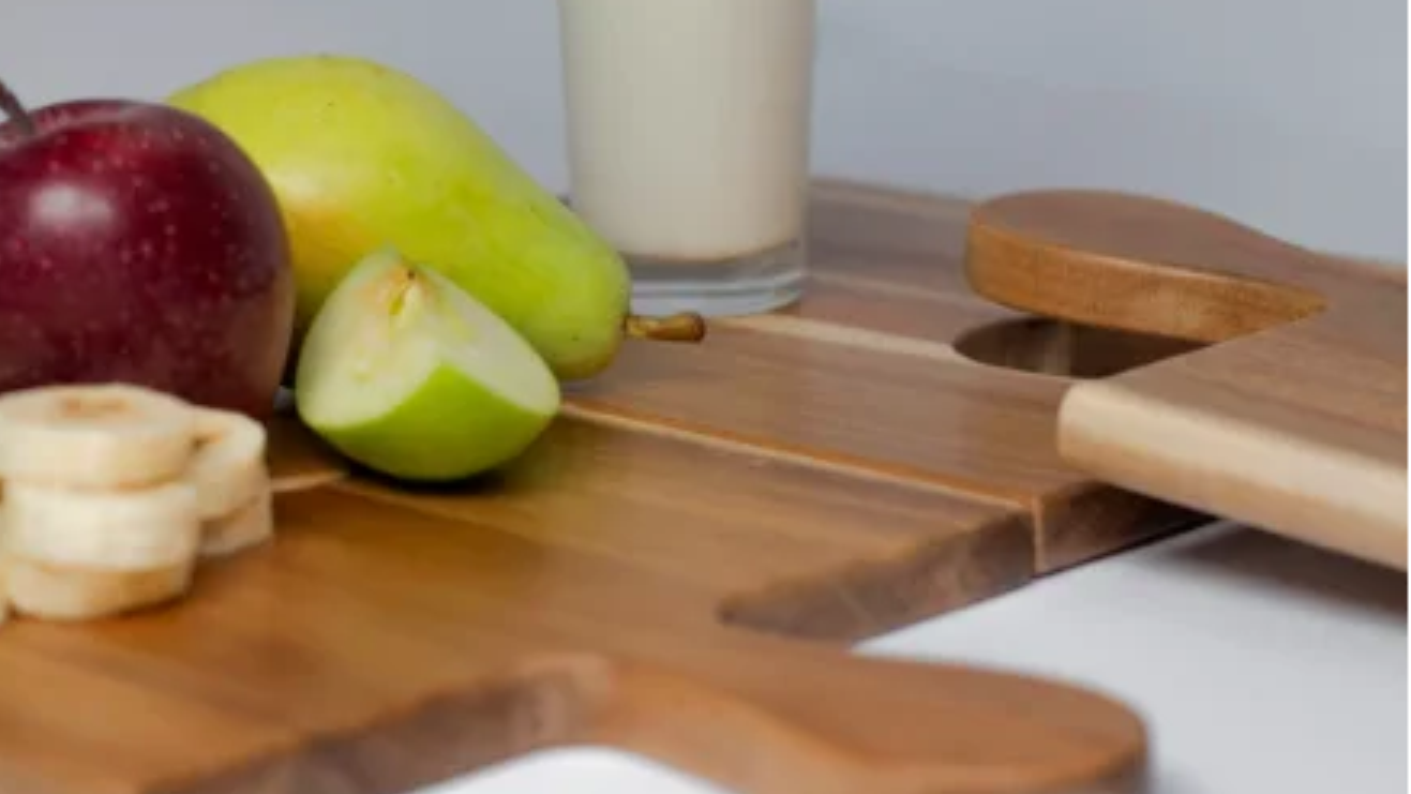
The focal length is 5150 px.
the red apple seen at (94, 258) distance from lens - 88.8 cm
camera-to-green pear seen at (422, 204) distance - 95.6 cm
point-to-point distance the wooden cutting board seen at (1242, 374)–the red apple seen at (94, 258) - 20.1 cm
